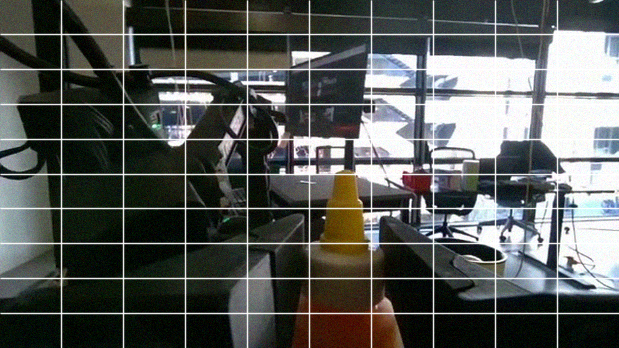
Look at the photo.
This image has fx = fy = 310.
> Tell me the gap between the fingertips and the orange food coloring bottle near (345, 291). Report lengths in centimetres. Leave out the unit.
2.6
